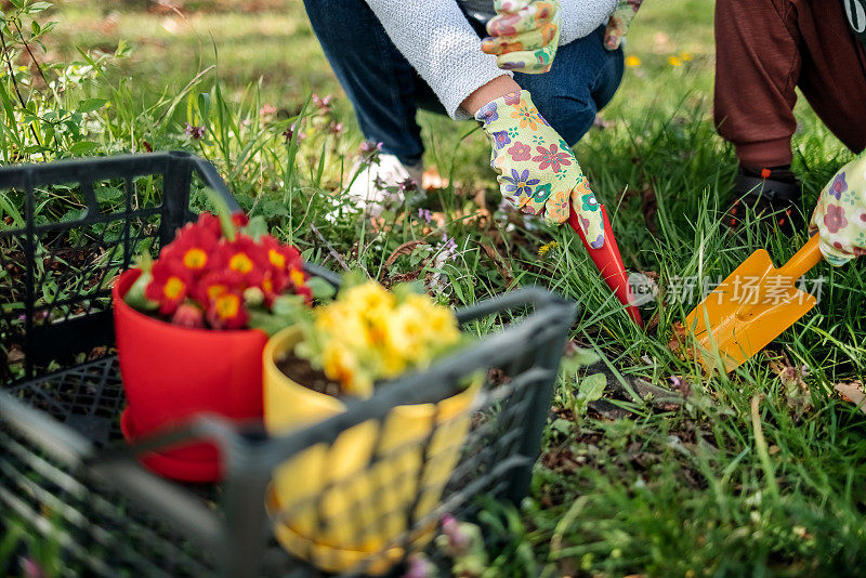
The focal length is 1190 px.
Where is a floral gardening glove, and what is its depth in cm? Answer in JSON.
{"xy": [538, 165], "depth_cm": 116.4}
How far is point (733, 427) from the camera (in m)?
1.100
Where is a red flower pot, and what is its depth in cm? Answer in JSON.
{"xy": [183, 382], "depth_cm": 91.2}
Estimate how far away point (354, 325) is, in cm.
84.6
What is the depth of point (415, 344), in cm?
85.1
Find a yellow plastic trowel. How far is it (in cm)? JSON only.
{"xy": [751, 306], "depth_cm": 122.8}
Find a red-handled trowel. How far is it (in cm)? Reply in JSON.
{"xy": [609, 264], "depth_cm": 123.3}
